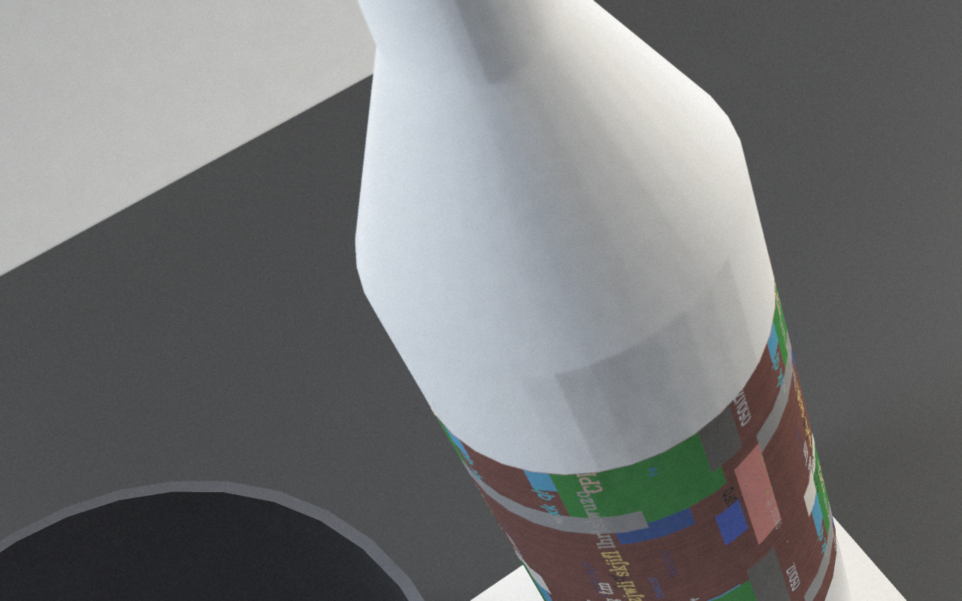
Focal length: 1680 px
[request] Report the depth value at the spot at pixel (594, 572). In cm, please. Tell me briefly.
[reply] Somewhere near 36.0 cm.
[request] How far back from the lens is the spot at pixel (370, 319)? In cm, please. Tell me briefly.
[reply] Depth: 55.7 cm.
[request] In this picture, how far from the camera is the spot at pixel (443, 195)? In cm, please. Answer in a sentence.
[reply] Its depth is about 27.9 cm.
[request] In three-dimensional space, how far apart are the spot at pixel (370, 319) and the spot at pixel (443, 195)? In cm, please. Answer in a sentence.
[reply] I get 28.0 cm.
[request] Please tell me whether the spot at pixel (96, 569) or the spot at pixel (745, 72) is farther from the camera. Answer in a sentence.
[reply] The spot at pixel (745, 72) is further away.
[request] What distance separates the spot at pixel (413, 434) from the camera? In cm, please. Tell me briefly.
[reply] About 52.6 cm from the camera.
